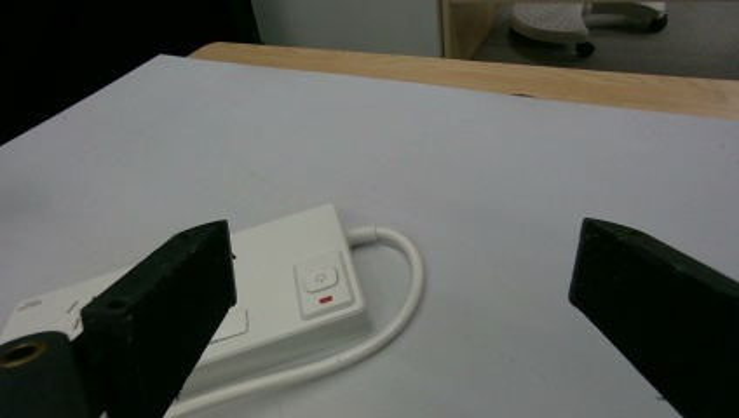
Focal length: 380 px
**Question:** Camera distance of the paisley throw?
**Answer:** I can't tell, because I don't see any paisley throw.

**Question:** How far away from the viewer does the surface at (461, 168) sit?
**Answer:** Approximately 11.3 inches.

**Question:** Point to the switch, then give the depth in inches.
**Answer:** (321, 281), 8.0 inches

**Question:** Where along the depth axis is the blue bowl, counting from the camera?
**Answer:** The camera can't see the blue bowl from here.

